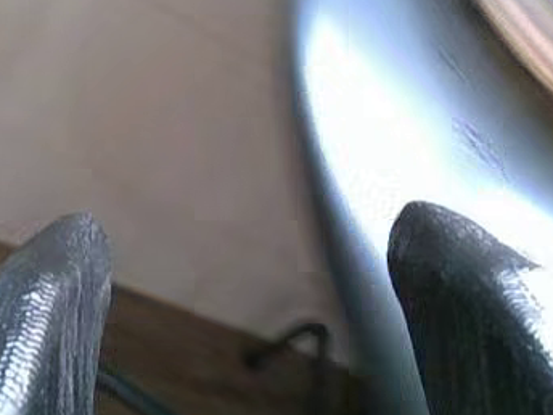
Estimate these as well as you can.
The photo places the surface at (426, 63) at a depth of 0.30 meters.
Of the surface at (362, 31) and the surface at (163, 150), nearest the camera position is the surface at (362, 31).
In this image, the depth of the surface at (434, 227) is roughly 0.09 meters.
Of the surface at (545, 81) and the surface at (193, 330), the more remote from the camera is the surface at (193, 330).
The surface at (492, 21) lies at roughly 0.34 meters from the camera.
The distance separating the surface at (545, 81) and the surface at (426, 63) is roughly 0.06 meters.
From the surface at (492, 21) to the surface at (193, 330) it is 0.76 meters.
